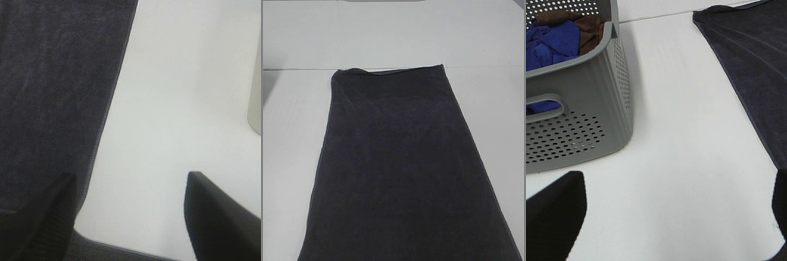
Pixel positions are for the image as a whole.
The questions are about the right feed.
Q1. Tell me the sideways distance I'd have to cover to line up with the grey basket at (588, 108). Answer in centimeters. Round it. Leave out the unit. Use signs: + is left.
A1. +11

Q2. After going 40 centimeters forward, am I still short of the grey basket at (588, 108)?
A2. No

